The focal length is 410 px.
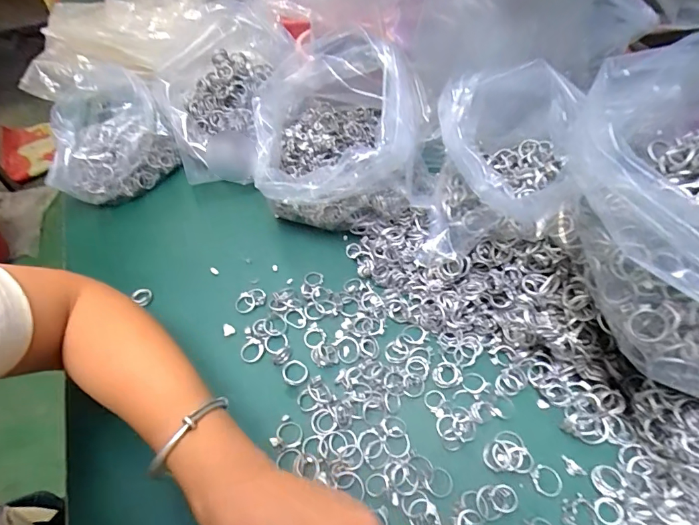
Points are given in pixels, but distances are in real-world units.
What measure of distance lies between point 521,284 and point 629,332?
0.358 ft

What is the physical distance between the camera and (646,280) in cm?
24.8

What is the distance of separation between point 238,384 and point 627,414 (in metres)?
0.321

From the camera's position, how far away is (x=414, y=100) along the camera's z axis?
1.366 ft

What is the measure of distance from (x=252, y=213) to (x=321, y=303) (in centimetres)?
15.6

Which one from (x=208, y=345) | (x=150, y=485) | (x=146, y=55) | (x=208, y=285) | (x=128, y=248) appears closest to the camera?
(x=150, y=485)

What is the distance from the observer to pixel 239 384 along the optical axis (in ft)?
1.193

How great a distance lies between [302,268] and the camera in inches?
17.65

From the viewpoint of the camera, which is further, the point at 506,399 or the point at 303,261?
the point at 303,261

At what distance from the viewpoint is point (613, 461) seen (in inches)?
12.42

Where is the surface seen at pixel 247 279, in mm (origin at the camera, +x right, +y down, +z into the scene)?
(-108, 18, 436)

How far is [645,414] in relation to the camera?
0.995 ft

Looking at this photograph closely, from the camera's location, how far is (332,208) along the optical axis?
1.500 feet

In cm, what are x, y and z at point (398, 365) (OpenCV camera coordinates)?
(4.4, 9.3, 37.3)

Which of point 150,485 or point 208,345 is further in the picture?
point 208,345

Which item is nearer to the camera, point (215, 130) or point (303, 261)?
point (303, 261)

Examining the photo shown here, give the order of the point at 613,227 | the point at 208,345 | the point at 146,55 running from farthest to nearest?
1. the point at 146,55
2. the point at 208,345
3. the point at 613,227

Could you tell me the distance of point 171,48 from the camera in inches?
23.00

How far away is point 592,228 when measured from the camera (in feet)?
0.930

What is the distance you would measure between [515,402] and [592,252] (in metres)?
0.147

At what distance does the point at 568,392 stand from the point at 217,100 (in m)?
0.508

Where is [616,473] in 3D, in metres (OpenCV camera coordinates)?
(0.199, 0.157, 0.306)

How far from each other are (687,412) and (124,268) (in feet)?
1.702
